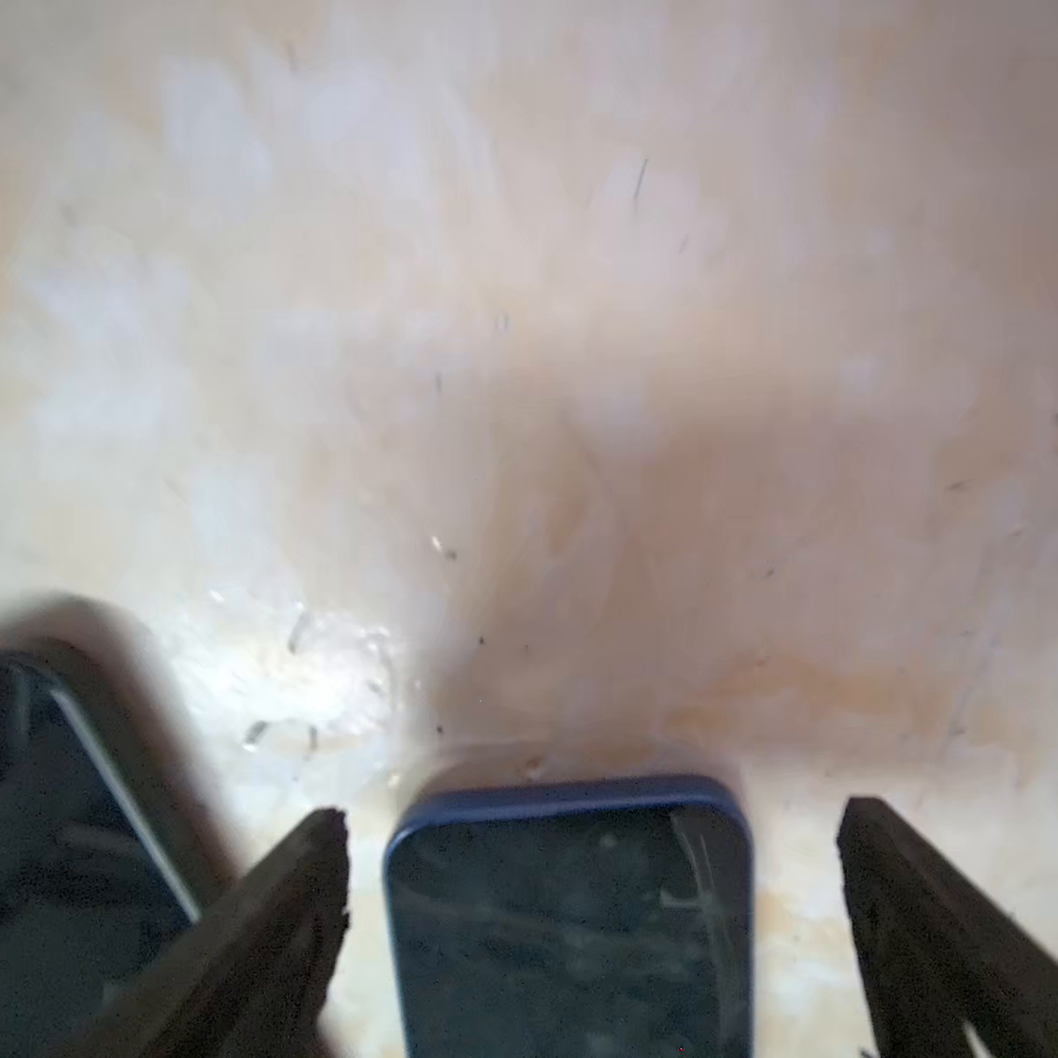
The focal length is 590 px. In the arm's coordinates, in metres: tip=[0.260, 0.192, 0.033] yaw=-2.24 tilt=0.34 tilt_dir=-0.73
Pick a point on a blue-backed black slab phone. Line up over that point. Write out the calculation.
Blue-backed black slab phone: at (569, 897)
Spot straight below the gripper: (584, 760)
Error right in the picture: about -0.003 m
Error up in the picture: about -0.025 m
Picture right, in the arm's axes = (cos(yaw), sin(yaw)) = (cos(-2.24), sin(-2.24)) = (-0.620, -0.784)
Picture up, in the arm's axes = (-sin(yaw), cos(yaw)) = (0.784, -0.620)
Move = error right * picture right + error up * picture up = -0.003 * (-0.620, -0.784) + (-0.025) * (0.784, -0.620) = (-0.018, 0.018) m
Goal = tip + move = (0.260, 0.192) + (-0.018, 0.018) = (0.242, 0.210) m
Distance to move = sqrt((-0.018)^2 + 0.018^2) = 0.025 m
Lined up already (within 0.02 m)? 0.025 >= 0.02, so no
